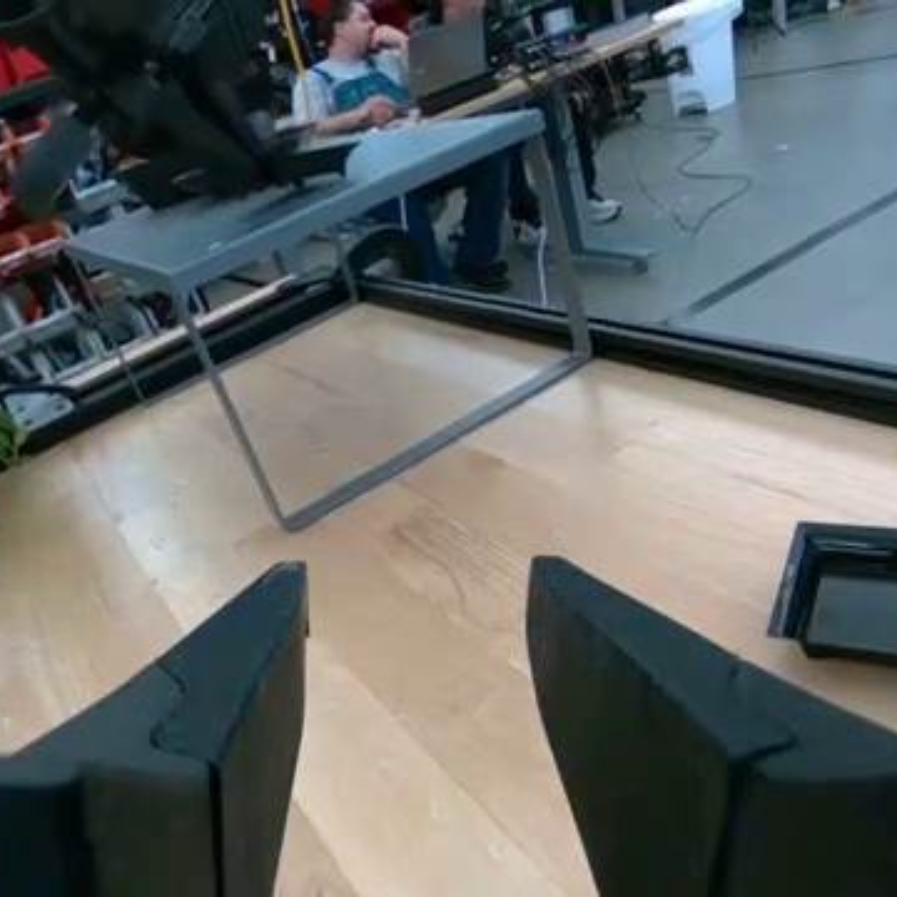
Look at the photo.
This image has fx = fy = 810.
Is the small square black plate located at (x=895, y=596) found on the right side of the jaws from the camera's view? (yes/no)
Yes

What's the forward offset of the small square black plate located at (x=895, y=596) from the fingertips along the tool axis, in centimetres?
13.8 cm

